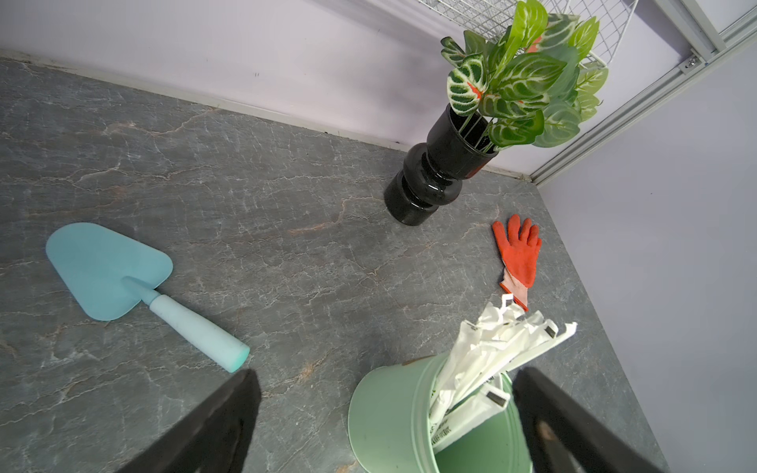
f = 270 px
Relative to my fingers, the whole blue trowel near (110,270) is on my left.
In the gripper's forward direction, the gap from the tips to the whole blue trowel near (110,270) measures 15 centimetres.
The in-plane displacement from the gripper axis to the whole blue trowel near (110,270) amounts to 26 centimetres left and 6 centimetres down.
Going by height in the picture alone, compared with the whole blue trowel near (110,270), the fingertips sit lower.
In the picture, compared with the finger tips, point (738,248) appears higher.
